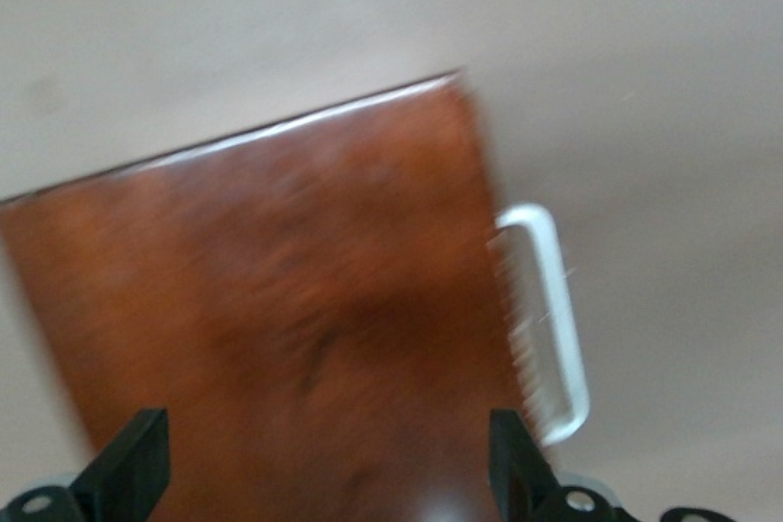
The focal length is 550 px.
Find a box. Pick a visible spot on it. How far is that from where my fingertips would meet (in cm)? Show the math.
Where the fingertips would meet: pixel (330, 422), depth: about 16.4 cm
Box: pixel (290, 335), depth: about 29.6 cm
Ahead = object depth - fingertip depth = 29.6 - 16.4 = 13.2 cm
Right of the fingertips: about -3.0 cm
Down from the fingertips: about 0.3 cm
Total distance = sqrt(ahead^2 + right^2 + down^2) = sqrt(13.2^2 + (-3.0)^2 + 0.3^2) = 13.5 cm
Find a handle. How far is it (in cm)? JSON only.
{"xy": [550, 310], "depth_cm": 51.7}
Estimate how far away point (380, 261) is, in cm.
28.8
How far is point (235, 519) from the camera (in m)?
0.320
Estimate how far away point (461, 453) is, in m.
0.314
